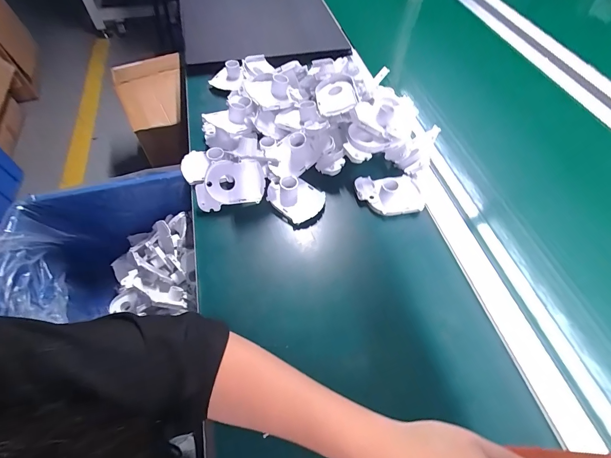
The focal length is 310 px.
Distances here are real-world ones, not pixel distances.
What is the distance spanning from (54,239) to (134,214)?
0.162m

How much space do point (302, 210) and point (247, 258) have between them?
0.107 metres

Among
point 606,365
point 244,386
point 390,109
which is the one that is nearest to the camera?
point 244,386

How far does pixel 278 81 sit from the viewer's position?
1.646ft

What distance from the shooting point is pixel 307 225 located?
46.5cm

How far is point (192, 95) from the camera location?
2.046ft

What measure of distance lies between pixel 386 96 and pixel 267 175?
0.264m

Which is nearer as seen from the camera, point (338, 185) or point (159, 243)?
point (338, 185)

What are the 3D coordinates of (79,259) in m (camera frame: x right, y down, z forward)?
(-0.529, 0.070, 0.733)

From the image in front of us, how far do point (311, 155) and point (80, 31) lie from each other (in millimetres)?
2197

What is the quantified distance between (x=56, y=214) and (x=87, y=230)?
7.1cm

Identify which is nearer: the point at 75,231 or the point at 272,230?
the point at 272,230

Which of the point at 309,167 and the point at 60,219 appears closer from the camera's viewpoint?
the point at 309,167

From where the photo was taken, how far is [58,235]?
67.2 cm

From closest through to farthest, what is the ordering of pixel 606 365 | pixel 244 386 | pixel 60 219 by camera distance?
pixel 244 386, pixel 606 365, pixel 60 219

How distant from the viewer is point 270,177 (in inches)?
19.14

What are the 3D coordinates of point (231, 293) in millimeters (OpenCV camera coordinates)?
(-101, 88, 425)

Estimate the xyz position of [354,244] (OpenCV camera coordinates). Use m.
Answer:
(0.072, 0.023, 0.457)

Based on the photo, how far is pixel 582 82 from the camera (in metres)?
0.668

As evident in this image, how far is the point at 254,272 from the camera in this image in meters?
0.440

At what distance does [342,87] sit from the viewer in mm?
496

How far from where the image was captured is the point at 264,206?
477mm

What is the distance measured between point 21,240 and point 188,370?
0.547 m
